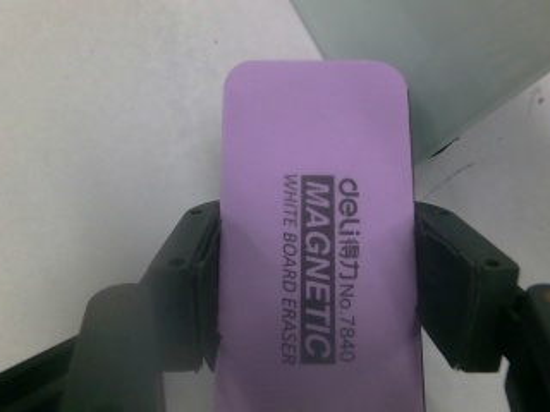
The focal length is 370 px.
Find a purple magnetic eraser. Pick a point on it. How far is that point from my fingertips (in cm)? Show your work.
Where the fingertips would meet: pixel (310, 234), depth ≈ 11.2 cm
Purple magnetic eraser: pixel (320, 345), depth ≈ 8.6 cm
Forward = object depth − fingertip depth = 8.6 − 11.2 = -2.6 cm
Right of the fingertips ≈ 0.0 cm
Down from the fingertips ≈ 2.4 cm
Total distance = √(forward² + right² + down²) = √((-2.6)² + 0.0² + 2.4²) = 3.5 cm
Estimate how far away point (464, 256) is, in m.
0.072
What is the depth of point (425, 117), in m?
0.117
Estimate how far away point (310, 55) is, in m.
0.148
